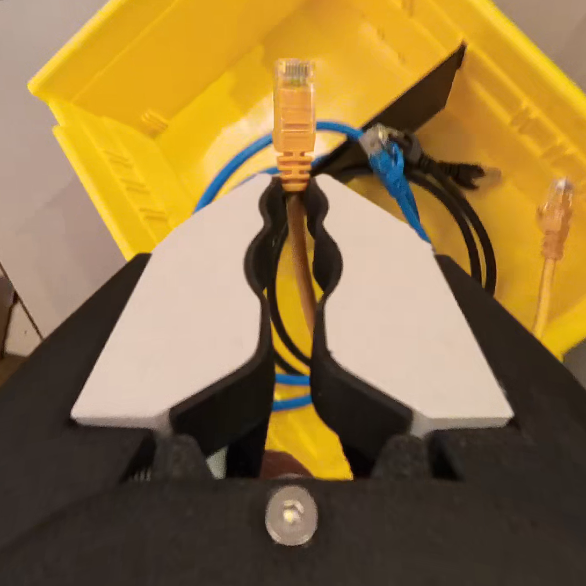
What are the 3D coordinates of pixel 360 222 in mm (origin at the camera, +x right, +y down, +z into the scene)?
(16, -18, 102)

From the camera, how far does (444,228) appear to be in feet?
0.92

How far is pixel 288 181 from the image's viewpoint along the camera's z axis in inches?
5.09

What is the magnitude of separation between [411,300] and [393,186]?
155 millimetres

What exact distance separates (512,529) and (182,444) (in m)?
0.04

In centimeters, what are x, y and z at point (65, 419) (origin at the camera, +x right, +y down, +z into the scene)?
(-3.3, 1.7, 6.8)

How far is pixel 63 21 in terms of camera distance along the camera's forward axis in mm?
354

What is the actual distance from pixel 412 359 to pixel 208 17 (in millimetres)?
277

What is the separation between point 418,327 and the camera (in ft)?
0.26

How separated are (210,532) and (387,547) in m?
0.02

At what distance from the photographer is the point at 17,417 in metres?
0.07

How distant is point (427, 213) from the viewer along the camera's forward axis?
0.28m

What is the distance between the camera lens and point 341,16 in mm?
283

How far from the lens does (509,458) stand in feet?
0.21

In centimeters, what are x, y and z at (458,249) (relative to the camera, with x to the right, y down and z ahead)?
(10.8, -3.1, 27.8)

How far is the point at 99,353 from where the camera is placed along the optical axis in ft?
0.25
